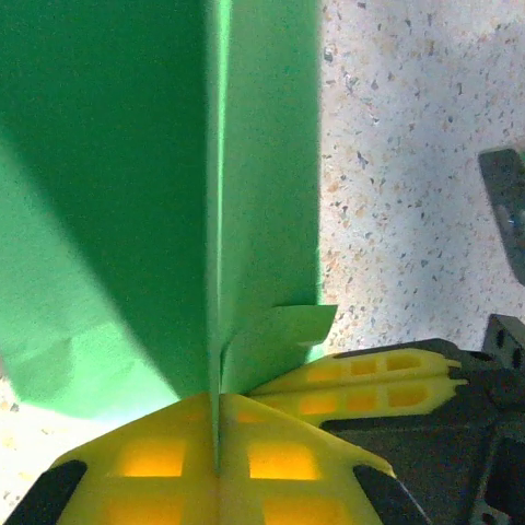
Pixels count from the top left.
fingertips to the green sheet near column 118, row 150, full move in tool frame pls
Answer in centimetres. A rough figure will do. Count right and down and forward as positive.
[-2, -5, 3]

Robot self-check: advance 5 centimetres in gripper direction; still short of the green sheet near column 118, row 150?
no

